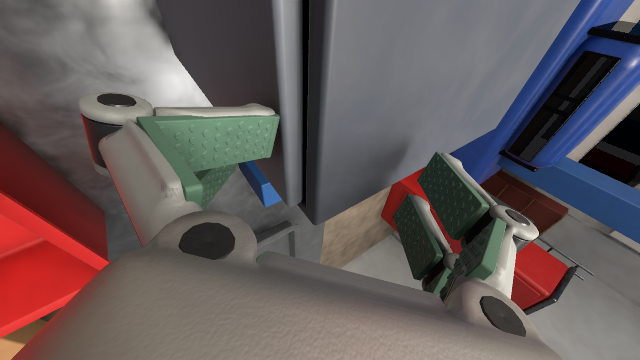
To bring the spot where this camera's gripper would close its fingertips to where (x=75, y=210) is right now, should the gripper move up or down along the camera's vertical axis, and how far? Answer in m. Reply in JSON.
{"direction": "down", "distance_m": 0.050}

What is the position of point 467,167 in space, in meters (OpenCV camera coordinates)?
(1.769, -0.150, 2.794)

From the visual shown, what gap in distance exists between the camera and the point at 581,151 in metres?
3.00

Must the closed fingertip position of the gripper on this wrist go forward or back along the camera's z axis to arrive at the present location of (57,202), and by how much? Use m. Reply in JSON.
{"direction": "forward", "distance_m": 0.163}

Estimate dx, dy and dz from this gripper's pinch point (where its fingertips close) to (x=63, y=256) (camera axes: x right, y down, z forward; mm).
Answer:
(-387, 122, 217)

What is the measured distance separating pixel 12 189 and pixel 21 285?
0.603 ft

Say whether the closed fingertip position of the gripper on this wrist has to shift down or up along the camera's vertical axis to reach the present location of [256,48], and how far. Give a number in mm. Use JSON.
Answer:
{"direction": "up", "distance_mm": 43}

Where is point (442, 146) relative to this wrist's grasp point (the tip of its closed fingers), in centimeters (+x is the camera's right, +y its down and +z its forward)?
(8.8, -1.7, 4.9)

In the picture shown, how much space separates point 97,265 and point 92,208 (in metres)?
0.11

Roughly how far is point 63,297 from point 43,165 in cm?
17.5

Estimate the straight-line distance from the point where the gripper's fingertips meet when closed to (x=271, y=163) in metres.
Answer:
0.03

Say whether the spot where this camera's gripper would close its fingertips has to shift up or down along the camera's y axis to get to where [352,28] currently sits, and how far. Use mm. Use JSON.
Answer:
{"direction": "up", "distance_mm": 38}

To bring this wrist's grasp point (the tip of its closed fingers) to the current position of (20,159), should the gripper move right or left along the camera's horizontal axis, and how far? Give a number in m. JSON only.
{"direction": "left", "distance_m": 0.349}

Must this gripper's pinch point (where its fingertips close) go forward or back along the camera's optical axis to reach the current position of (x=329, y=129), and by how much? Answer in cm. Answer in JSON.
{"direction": "back", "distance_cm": 3.5}

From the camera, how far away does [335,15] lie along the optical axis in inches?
2.61

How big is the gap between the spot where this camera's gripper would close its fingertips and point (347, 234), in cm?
361.1

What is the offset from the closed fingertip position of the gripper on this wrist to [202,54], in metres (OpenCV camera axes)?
(-0.093, -0.085, 0.044)

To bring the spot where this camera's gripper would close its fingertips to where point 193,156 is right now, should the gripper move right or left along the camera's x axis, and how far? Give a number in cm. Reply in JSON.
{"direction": "left", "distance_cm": 4.8}

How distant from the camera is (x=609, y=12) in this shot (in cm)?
174.4

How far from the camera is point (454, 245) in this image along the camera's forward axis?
2856mm
